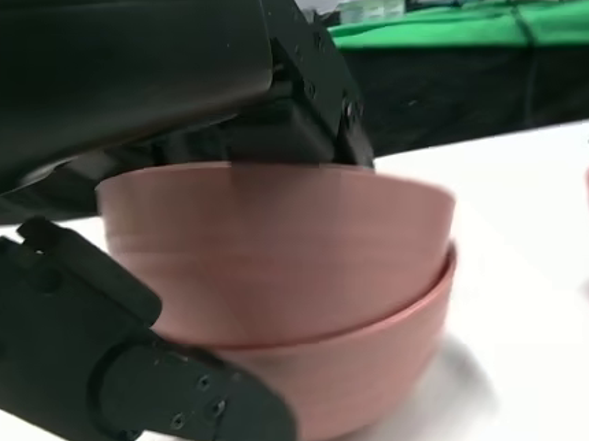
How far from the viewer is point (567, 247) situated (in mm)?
299

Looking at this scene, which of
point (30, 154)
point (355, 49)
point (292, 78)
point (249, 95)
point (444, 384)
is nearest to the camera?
point (30, 154)

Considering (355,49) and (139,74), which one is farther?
(355,49)

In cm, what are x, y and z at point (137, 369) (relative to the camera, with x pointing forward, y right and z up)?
(10.2, -3.0, -2.8)

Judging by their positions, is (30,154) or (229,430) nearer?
(30,154)

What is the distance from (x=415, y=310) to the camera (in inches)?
6.14

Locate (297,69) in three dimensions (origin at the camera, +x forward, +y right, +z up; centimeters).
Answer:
(11.1, 0.1, 3.1)

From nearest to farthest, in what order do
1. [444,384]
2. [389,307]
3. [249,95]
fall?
[249,95] → [389,307] → [444,384]

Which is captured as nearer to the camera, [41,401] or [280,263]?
[41,401]

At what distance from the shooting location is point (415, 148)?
37.86 inches

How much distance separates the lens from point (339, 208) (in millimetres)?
130

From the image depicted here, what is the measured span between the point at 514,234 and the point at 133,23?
0.301 meters

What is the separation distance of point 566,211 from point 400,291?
24.5 cm

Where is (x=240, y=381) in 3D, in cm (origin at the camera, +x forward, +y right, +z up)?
(12.2, -1.2, -3.7)

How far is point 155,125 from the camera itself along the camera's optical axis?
7.5cm

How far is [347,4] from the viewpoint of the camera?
1.087m

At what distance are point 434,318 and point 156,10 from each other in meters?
0.129

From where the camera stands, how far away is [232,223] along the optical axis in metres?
0.127

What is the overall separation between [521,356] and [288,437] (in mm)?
120

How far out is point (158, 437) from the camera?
199mm

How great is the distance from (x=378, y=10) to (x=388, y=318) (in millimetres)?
1022

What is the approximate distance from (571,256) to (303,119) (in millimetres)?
230

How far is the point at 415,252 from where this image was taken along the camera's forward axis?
0.153 meters
